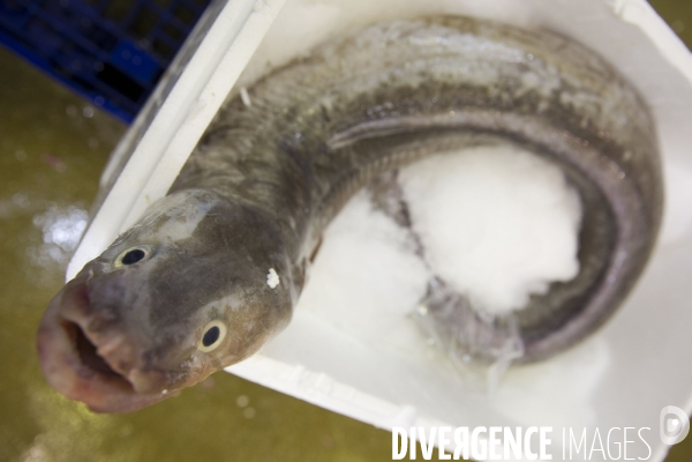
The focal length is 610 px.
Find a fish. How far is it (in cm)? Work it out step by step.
Pixel: (318, 164)
Edges: (42, 321), (632, 90)
Span in pixels = sqrt((632 - 42)^2 + (321 - 90)^2) = 634 px
Physical span ≈ 50.0 cm
Distance = focal length * physical span / span in pixels = 610 * 50.0 / 634 = 48.1 cm
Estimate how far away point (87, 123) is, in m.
0.607
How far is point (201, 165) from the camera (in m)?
0.435
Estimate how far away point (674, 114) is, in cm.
52.3
